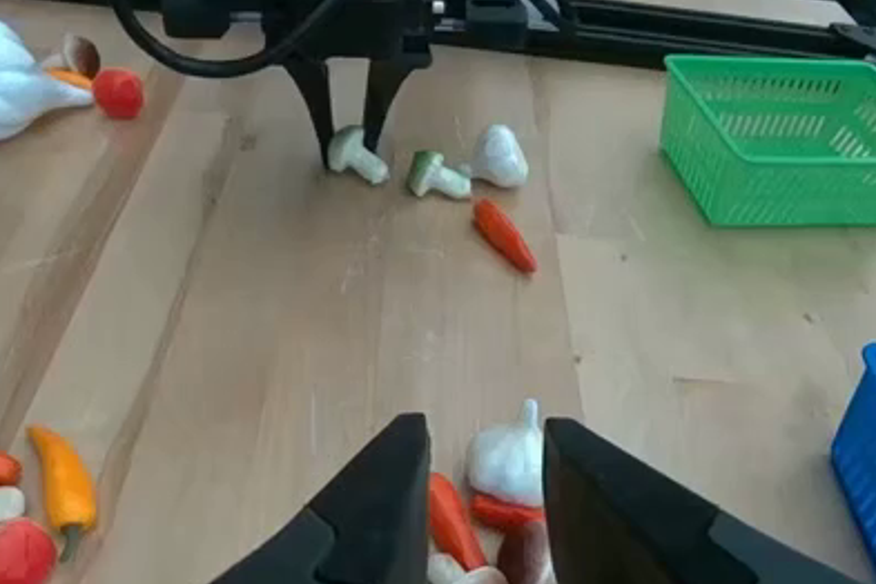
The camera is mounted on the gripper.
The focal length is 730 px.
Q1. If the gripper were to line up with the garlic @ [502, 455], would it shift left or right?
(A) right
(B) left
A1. A

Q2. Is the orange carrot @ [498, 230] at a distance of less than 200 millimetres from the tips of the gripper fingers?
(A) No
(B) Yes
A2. A

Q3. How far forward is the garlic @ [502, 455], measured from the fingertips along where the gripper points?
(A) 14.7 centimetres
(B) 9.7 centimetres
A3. A

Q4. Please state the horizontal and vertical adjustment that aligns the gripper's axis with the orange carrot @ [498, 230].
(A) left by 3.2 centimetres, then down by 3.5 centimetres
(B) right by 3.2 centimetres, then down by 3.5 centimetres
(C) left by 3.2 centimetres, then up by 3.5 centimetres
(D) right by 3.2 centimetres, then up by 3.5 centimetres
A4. B

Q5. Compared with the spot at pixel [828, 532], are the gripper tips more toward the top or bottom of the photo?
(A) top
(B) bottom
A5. A

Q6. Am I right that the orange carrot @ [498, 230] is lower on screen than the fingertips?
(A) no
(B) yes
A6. A

